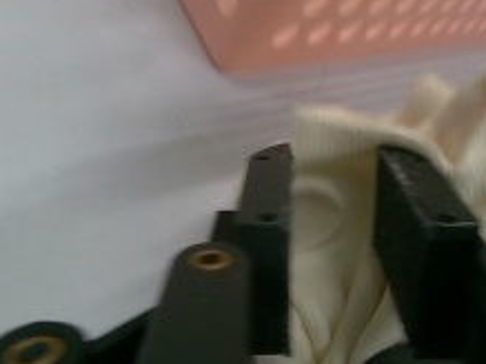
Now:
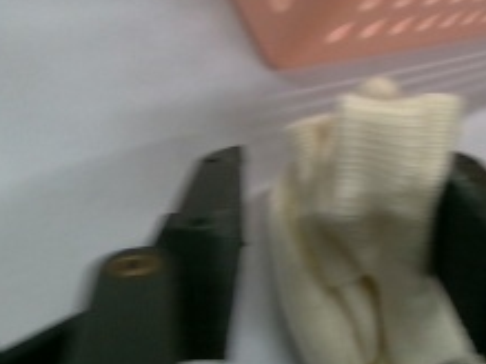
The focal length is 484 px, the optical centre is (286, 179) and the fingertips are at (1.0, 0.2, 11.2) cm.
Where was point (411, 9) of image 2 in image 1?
[356, 17]
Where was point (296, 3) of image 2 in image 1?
[240, 5]
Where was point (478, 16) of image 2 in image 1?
[425, 27]
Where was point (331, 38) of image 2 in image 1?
[278, 42]
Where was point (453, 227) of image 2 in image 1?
[393, 224]
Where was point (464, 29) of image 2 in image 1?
[413, 40]
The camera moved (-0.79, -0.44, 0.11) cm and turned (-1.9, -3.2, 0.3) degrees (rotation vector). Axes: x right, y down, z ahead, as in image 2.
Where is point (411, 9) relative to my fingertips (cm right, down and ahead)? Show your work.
In image 1: (356, 17)
Lens distortion: small
With the camera's turn undone = (356, 17) rotated by (1.9, 3.2, -0.3) degrees = (384, -3)
Shift in x = 384 − 411 = -27 px
Pixels from centre = 384 − 286 = 98 px
Depth = (focal length × move right − pixels from centre × move ahead) / shift = (484 × (-0.79) − 98 × 0.11) / (-27) = (-382.36 − 10.78) / (-27) = -393.14 / (-27) = 14.6 cm
Right of the camera = (x − centre x) × depth / focal length = (411 − 286) × 14.6 / 484 = 3.8 cm
Down from the camera = (y − centre y) × depth / focal length = (9 − 179) × 14.6 / 484 = -5.1 cm
From the fingertips = (right, down, depth) − fingertips = (3.8, -5.1, 14.6) − (1.0, 0.2, 11.2) = (2.8, -5.3, 3.4) cm
Between the fingers? no
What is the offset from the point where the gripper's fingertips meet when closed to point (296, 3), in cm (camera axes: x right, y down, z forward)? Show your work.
In image 1: (240, 5)
Lens distortion: small
With the camera's turn undone = (240, 5) rotated by (1.9, 3.2, -0.3) degrees = (266, -12)
Shift in x = 266 − 296 = -30 px
Pixels from centre = 266 − 286 = -20 px
Depth = (focal length × move right − pixels from centre × move ahead) / shift = (484 × (-0.79) − (-20) × 0.11) / (-30) = (-382.36 − (-2.2)) / (-30) = -380.16 / (-30) = 12.7 cm
Right of the camera = (x − centre x) × depth / focal length = (296 − 286) × 12.7 / 484 = 0.3 cm
Down from the camera = (y − centre y) × depth / focal length = (3 − 179) × 12.7 / 484 = -4.6 cm
From the fingertips = (right, down, depth) − fingertips = (0.3, -4.6, 12.7) − (1.0, 0.2, 11.2) = (-0.7, -4.8, 1.5) cm
Between the fingers? no
